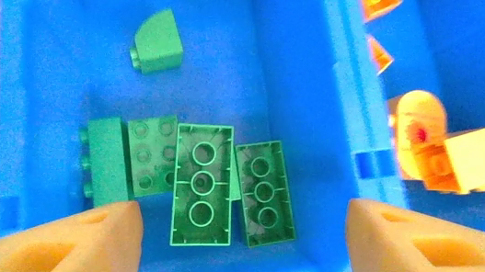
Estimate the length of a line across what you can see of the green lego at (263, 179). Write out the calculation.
Physical span ~ 6.3 cm
Edge pixels: (259, 144), (271, 242)
Apparent span = sqrt((271 - 259)**2 + (242 - 144)**2) = 99 px
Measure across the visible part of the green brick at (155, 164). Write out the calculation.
Physical span ~ 4.6 cm
Edge pixels: (151, 118), (158, 192)
Apparent span = sqrt((158 - 151)**2 + (192 - 118)**2) = 74 px
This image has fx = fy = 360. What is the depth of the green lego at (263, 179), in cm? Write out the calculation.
Distance = focal length * physical span / apparent span = 360 * 6.3 / 99 = 22.9 cm
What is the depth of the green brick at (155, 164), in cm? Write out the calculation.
Distance = focal length * physical span / apparent span = 360 * 4.6 / 74 = 22.4 cm
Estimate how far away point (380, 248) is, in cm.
7.2
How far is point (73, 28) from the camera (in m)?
0.220
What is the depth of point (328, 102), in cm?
17.6
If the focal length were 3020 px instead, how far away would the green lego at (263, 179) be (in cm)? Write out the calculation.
Distance = focal length * physical span / apparent span = 3020 * 6.3 / 99 = 192.2 cm
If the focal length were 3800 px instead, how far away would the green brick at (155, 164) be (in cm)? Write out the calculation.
Distance = focal length * physical span / apparent span = 3800 * 4.6 / 74 = 236.2 cm
